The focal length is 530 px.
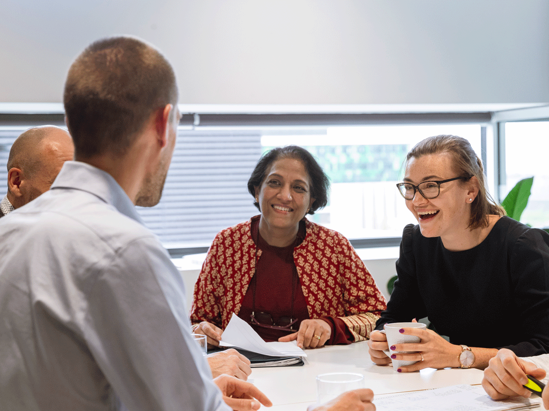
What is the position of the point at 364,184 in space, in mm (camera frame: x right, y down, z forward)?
(629, -148, 3704)

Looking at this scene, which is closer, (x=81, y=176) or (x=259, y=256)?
(x=81, y=176)

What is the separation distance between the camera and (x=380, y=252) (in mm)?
3579

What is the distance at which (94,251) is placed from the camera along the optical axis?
2.26 ft

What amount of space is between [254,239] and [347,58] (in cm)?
133

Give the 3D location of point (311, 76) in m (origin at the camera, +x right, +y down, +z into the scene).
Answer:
(0.21, -0.74, 3.06)

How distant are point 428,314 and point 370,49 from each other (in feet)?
5.88

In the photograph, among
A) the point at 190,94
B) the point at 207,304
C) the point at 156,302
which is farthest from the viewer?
the point at 190,94

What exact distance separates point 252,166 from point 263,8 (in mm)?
995

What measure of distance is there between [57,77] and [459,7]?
2.38 meters

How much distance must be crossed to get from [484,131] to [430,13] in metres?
1.08

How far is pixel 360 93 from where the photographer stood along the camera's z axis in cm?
313

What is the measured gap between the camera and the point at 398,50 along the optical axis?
3169mm

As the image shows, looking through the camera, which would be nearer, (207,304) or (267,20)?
(207,304)

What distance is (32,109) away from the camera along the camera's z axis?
9.74 ft

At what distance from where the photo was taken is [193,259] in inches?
129

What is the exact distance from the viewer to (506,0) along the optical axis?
3.32m

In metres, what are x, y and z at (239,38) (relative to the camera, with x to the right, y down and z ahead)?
(-0.19, -0.93, 2.98)

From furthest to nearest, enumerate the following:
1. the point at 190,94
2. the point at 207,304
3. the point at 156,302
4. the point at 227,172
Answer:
the point at 227,172 > the point at 190,94 > the point at 207,304 > the point at 156,302

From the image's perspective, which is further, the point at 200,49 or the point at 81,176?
the point at 200,49

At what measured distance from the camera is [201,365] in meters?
0.76

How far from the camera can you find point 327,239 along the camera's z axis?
2364 millimetres

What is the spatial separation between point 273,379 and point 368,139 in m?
2.49
